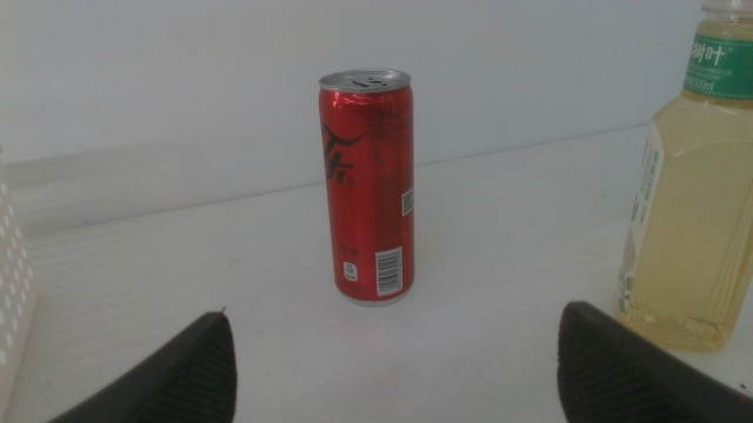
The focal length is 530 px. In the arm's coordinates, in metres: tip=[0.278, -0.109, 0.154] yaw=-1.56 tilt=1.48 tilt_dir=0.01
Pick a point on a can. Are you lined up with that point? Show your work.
Can: at (367, 187)
Going straight down, the gripper lands: below the picture
Offset right in the picture ≈ -0.008 m
Offset up in the picture ≈ 0.187 m
Picture right, in the arm's axes = (cos(yaw), sin(yaw)) = (cos(-1.56), sin(-1.56)) = (0.011, -1.000)
Picture up, in the arm's axes = (-sin(yaw), cos(yaw)) = (1.000, 0.011)
Move = offset right · picture right + offset up · picture up = -0.008 · (0.011, -1.000) + 0.187 · (1.000, 0.011) = (0.187, 0.010) m
Goal = tip + move = (0.278, -0.109) + (0.187, 0.010) = (0.465, -0.099) m
Length of the move = √(0.187² + 0.010²) = 0.187 m
Lined up (within 0.02 m)? 0.187 ≥ 0.02, so no
